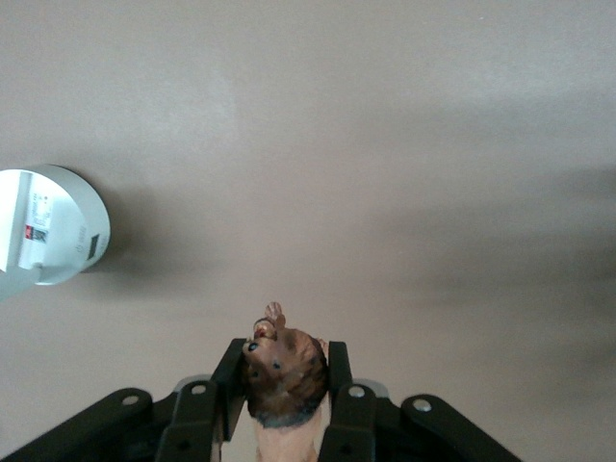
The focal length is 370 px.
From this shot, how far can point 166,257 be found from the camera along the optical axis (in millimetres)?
396

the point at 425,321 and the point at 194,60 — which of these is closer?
the point at 194,60

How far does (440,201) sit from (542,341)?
19.7cm

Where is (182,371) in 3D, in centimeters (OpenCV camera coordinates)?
(-15.2, 16.0, 43.7)

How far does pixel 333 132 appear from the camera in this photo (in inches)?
13.74

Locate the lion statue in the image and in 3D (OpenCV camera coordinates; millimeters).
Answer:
(284, 371), at (-10, 49, 135)

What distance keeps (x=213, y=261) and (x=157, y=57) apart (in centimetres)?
20.2

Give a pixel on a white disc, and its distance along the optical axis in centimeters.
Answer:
(58, 226), 35.5 centimeters

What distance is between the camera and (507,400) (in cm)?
42.4

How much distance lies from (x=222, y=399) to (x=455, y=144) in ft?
1.016

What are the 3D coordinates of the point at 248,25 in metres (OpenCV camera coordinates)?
(-0.055, -0.184, 0.326)

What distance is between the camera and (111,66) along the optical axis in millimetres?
342

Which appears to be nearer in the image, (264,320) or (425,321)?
(264,320)

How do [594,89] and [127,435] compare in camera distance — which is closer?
[127,435]

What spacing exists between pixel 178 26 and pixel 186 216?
174mm

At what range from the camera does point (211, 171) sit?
0.366m

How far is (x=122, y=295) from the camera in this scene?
412 millimetres

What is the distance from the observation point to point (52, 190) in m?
0.345

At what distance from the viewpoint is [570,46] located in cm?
31.7
